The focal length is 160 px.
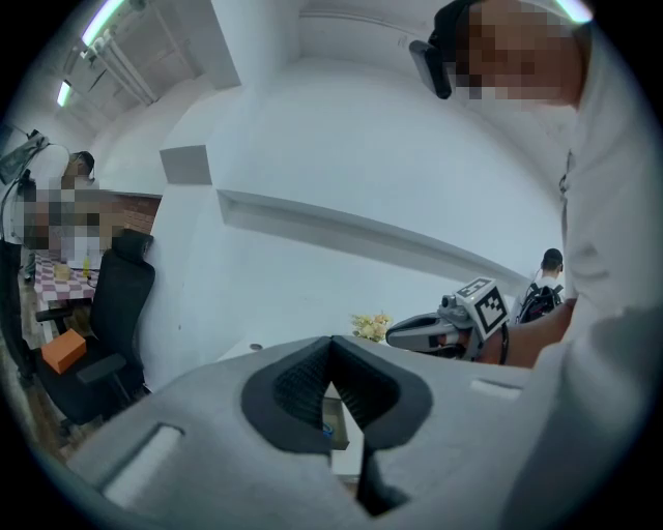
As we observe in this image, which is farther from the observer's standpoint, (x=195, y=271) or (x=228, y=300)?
(x=228, y=300)

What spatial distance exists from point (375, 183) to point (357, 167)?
0.124 meters

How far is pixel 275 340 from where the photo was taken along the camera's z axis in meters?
0.786

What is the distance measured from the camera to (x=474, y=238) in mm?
707

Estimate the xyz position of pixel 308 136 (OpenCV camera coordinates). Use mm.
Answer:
(-129, -701, 710)

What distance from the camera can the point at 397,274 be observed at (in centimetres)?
84.3

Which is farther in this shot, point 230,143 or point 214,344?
point 214,344

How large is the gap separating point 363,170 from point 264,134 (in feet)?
2.002

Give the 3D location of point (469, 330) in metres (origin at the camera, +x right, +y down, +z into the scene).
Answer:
(0.201, 0.098, 0.173)

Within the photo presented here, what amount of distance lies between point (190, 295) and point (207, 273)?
171 mm

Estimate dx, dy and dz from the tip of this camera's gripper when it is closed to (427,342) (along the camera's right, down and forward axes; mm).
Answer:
(131, 62, 83)

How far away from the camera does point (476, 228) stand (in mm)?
711

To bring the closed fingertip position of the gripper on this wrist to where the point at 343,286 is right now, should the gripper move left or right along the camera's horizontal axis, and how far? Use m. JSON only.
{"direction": "right", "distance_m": 0.054}

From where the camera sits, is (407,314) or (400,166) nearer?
(400,166)

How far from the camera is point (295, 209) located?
2.570 ft

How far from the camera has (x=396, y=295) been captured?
2.737 ft

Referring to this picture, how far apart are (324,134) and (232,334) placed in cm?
125.6

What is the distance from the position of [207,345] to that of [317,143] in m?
1.349

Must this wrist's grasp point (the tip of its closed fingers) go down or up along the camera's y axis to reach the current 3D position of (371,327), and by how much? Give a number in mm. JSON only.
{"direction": "down", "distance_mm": 214}

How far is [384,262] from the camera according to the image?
0.843 meters

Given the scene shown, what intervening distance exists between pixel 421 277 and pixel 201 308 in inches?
52.21

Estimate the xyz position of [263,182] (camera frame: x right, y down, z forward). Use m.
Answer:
(-0.334, -0.398, 0.678)

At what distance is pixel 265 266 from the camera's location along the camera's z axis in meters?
0.811

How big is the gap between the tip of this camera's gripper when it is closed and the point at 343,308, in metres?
0.733

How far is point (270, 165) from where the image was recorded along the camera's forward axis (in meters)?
0.688
